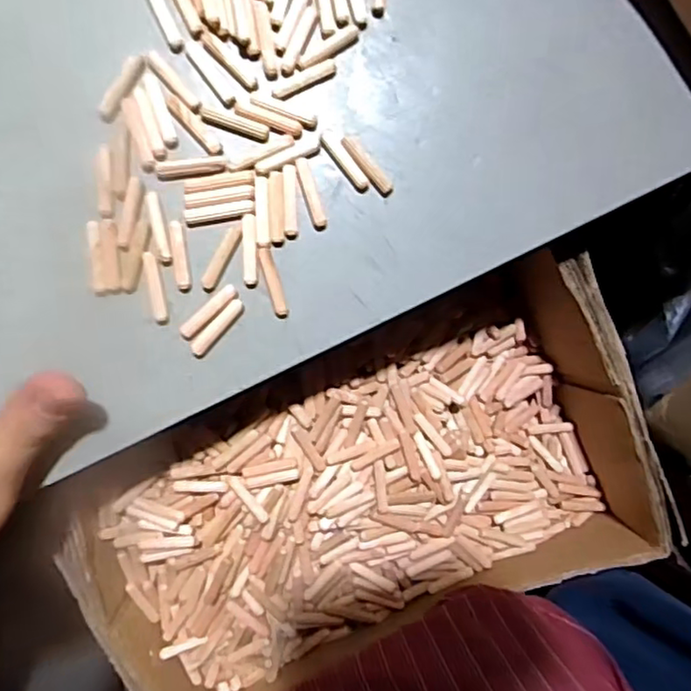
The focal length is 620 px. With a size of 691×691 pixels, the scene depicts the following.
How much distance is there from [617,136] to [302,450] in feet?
0.72

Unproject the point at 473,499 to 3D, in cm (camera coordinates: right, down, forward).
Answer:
(7.5, 9.0, 36.5)

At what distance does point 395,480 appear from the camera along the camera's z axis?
34.6 centimetres

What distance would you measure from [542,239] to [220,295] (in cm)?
14.7

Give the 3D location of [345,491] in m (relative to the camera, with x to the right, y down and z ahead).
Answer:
(0.000, 0.080, 0.340)

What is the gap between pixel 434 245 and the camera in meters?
0.28

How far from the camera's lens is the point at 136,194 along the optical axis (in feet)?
0.87

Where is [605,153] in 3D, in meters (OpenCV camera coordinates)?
(0.120, -0.089, 0.287)

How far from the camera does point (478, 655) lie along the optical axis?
9.96 inches

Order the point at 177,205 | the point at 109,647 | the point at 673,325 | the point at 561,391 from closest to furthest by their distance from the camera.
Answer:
the point at 177,205 < the point at 109,647 < the point at 561,391 < the point at 673,325

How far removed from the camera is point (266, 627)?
14.15 inches

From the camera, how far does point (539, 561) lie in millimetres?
365

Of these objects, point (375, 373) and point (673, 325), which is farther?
point (673, 325)

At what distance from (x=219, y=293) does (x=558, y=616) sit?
0.21 meters

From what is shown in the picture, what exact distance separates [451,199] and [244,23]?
0.381ft

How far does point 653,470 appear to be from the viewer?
32.6 cm

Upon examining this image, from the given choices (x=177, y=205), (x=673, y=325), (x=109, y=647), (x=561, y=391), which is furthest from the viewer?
(x=673, y=325)

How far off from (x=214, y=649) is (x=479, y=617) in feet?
0.55

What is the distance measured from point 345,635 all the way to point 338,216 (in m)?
0.24

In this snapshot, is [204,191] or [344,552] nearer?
[204,191]

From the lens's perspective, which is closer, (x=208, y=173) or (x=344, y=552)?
(x=208, y=173)

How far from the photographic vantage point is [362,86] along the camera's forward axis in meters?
0.27

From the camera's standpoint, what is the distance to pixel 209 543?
13.38 inches
